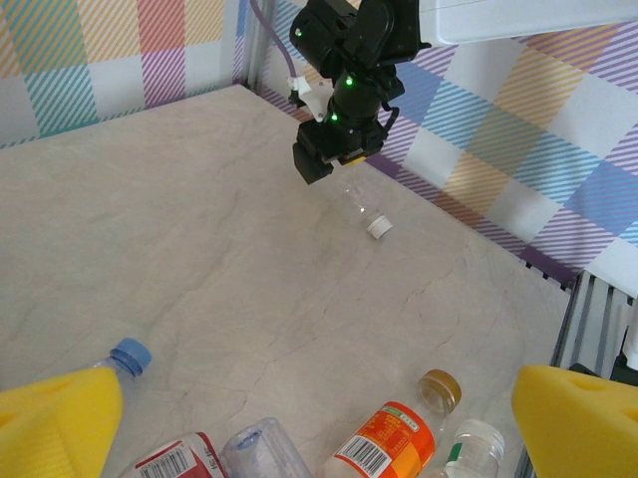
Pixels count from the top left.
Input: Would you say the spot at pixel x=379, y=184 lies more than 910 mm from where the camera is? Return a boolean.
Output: false
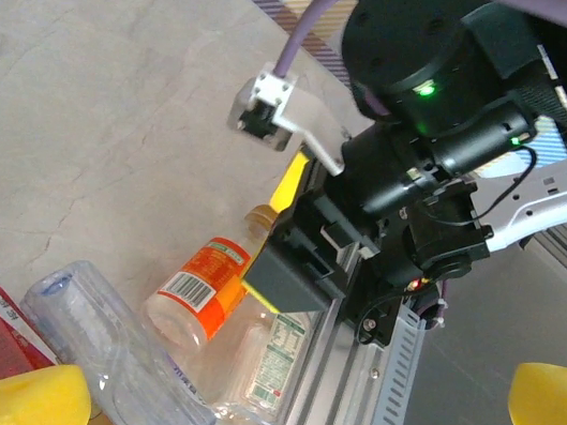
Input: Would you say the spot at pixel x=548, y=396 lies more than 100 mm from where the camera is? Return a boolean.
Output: false
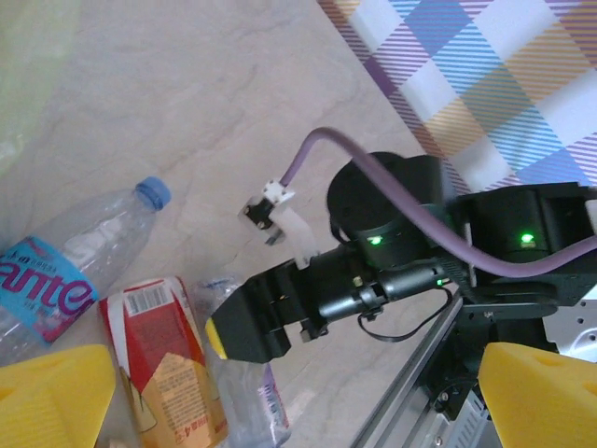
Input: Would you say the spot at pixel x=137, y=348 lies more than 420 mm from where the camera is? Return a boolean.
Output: false
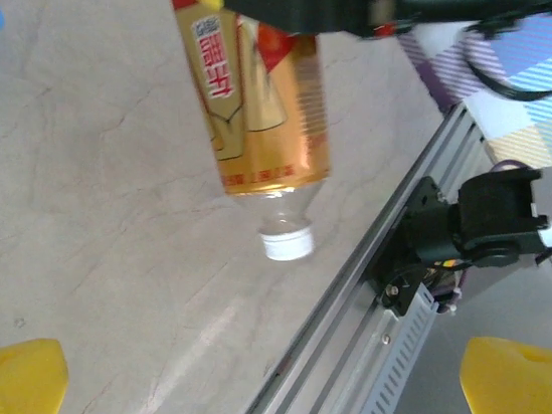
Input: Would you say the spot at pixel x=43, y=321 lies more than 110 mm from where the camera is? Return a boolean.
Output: true
